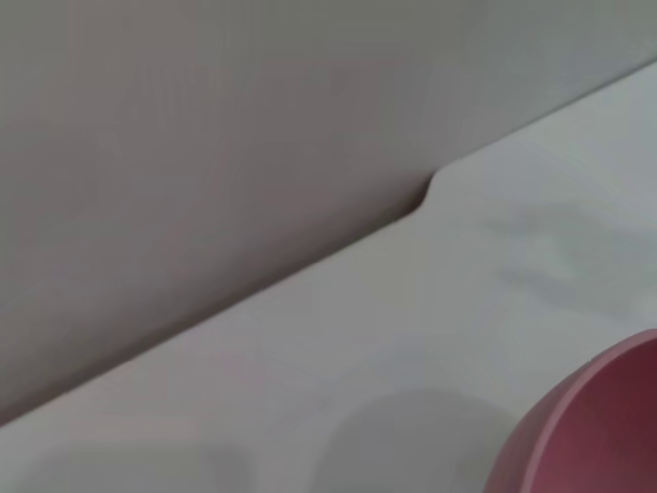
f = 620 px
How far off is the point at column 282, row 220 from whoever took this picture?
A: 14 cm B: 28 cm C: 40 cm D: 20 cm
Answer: C: 40 cm
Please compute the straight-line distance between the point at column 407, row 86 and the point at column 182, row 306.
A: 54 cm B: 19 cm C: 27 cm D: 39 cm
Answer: B: 19 cm
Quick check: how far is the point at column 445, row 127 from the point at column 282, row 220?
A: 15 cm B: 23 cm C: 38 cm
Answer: A: 15 cm
